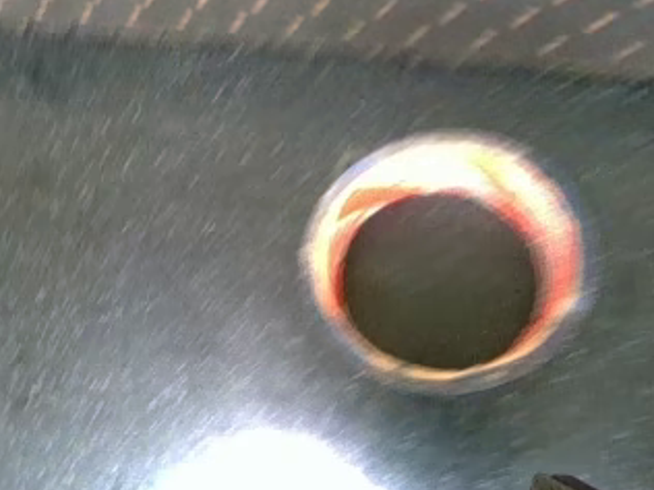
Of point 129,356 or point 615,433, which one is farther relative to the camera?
point 129,356

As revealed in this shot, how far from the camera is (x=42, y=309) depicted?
11.99 inches

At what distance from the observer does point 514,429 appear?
264mm

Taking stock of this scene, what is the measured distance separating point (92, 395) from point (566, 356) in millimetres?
196

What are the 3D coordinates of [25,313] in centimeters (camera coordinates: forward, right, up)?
(30.5, -14.4, -3.3)

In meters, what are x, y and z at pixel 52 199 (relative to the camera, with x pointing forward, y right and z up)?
(0.318, -0.135, 0.023)

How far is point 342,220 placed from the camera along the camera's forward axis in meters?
0.260

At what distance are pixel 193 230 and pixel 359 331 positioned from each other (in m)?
0.087

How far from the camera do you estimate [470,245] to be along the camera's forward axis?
11.14 inches

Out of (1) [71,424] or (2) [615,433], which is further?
(1) [71,424]

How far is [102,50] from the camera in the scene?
13.14 inches

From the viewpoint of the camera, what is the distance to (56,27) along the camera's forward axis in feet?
1.093

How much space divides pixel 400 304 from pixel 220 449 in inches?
3.76

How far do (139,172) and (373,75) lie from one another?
115 millimetres

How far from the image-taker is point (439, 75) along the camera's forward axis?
30.2 cm

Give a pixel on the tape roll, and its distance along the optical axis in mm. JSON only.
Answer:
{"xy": [448, 375], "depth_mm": 265}

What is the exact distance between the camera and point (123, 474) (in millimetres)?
280

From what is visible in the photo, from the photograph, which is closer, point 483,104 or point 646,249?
point 646,249
